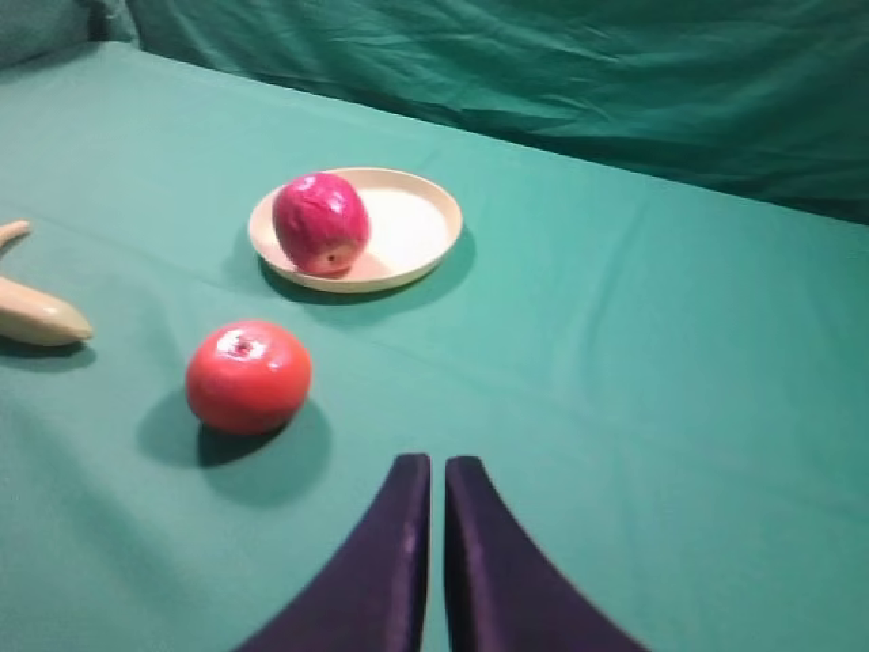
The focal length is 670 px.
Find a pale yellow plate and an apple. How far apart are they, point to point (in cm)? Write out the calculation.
Pale yellow plate: pixel (414, 216), depth ≈ 62.3 cm
Apple: pixel (249, 372), depth ≈ 39.2 cm
Offset in the image plane ≈ 15.5 cm
Depth offset = 62.3 - 39.2 = 23.1 cm
Total distance = √(offset in the image plane² + depth offset²) = √(15.5² + 23.1²) = 27.8 cm
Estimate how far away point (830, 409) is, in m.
0.455
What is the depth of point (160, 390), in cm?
45.8
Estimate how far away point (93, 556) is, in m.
0.365
